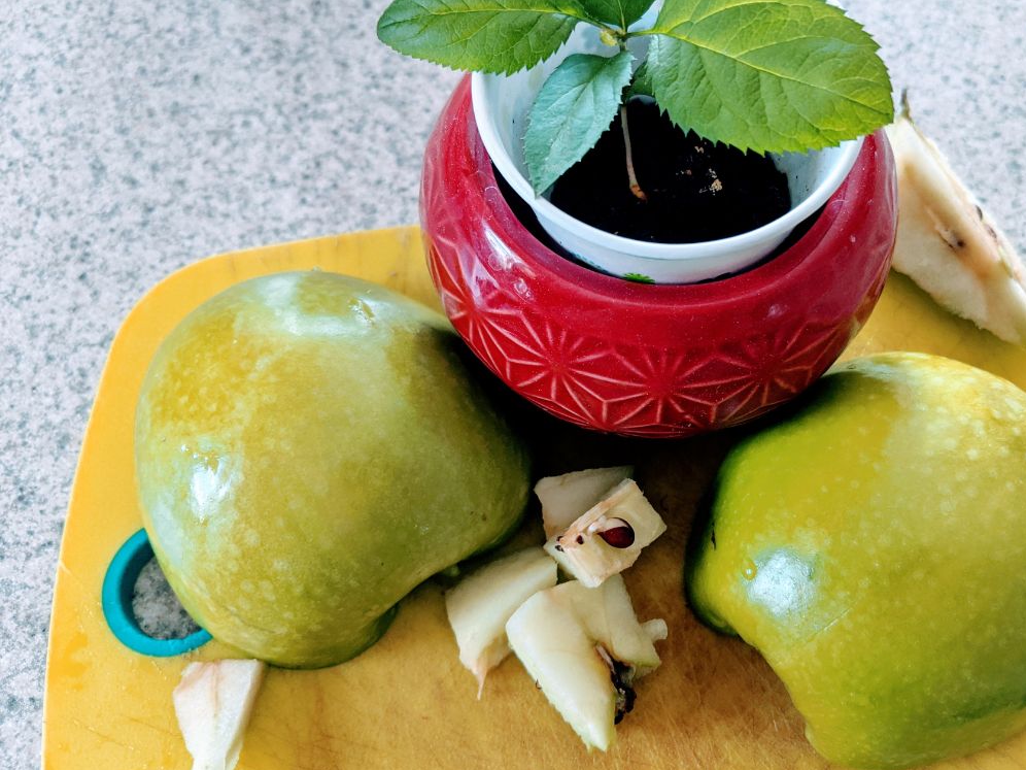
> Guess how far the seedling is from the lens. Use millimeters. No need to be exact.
279
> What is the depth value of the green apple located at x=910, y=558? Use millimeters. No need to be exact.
302
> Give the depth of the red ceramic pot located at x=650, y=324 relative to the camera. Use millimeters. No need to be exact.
293
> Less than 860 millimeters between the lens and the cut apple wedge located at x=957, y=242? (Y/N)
Y
